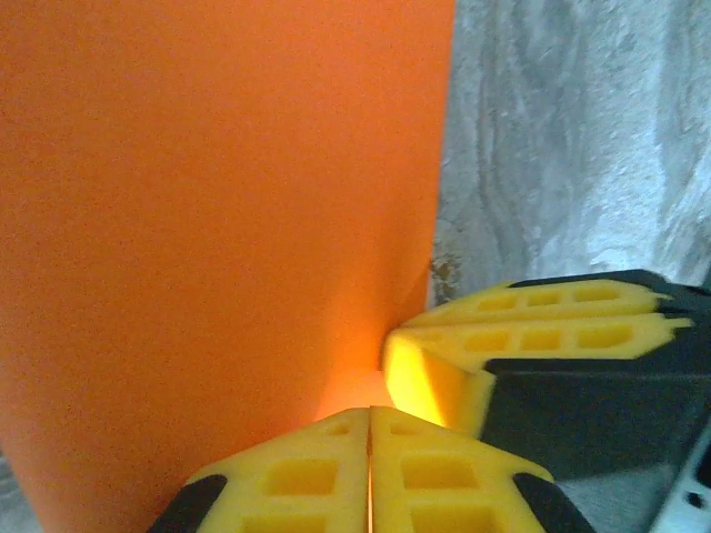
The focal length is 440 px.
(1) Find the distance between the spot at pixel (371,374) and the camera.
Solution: 12 cm.
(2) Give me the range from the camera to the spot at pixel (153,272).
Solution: 7 cm.
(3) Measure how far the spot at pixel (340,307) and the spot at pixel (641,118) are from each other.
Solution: 14 cm.
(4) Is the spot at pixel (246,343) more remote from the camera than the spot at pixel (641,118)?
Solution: No.
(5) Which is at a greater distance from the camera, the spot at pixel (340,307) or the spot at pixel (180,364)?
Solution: The spot at pixel (340,307).
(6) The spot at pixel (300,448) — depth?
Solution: 7 cm.
